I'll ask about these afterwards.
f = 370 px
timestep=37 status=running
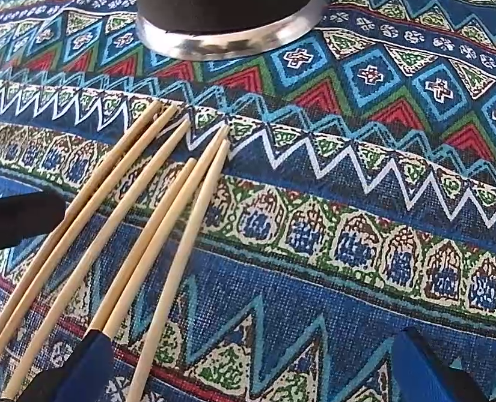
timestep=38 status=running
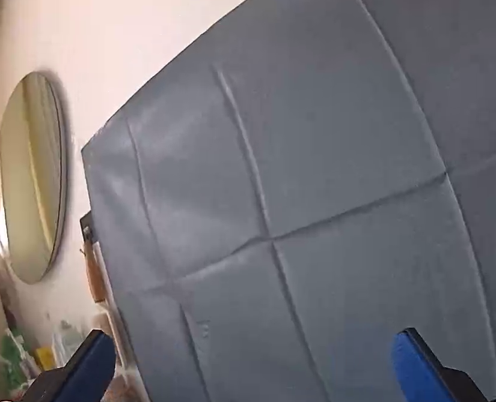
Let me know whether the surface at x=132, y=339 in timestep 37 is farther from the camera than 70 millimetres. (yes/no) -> yes
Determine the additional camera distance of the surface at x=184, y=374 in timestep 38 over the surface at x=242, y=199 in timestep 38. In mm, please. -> 83 millimetres
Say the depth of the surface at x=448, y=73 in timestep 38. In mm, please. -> 295 millimetres
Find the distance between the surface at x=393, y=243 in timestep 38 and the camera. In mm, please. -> 333 millimetres
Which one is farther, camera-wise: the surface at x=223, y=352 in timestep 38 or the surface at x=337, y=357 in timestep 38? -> the surface at x=223, y=352 in timestep 38
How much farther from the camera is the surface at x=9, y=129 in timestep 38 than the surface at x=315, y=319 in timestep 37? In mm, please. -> 837 millimetres
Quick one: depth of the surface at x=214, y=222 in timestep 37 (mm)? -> 141 millimetres
